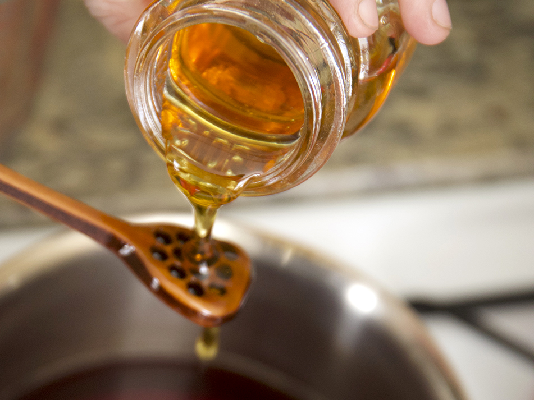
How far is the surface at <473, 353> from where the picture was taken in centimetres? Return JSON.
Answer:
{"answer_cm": 41.9}
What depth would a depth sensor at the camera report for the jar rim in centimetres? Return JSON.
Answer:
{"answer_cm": 28.1}
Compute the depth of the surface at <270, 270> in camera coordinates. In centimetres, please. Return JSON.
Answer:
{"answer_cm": 36.9}
